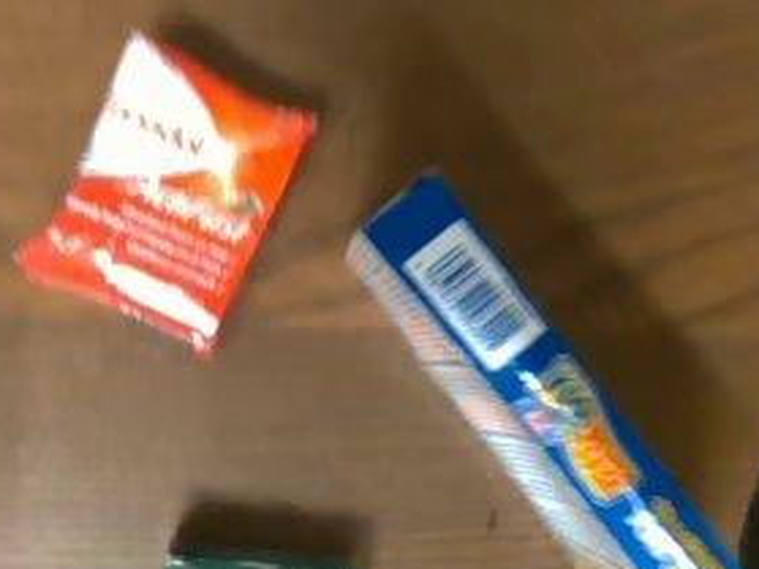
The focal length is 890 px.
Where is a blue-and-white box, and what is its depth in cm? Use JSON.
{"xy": [654, 562], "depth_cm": 20.8}
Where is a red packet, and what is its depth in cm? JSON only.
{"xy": [153, 235], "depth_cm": 28.1}
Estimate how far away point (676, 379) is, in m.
0.32
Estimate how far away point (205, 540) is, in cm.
29.8
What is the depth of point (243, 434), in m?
0.31
